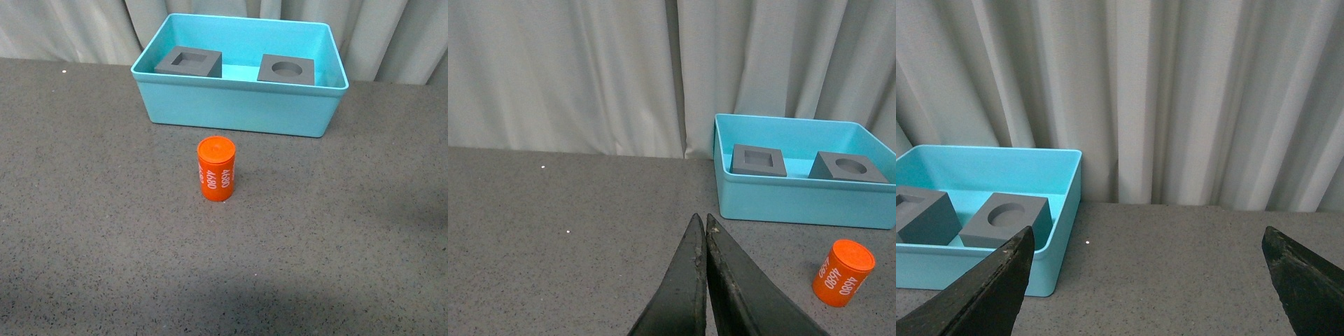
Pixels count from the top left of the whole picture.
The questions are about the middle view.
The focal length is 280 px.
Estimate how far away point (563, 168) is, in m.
0.614
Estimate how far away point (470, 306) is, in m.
0.348
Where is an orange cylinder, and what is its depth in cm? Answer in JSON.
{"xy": [843, 271], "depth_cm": 32.8}
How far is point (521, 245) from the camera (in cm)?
43.2
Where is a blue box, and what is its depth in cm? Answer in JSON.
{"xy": [798, 203], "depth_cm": 45.6}
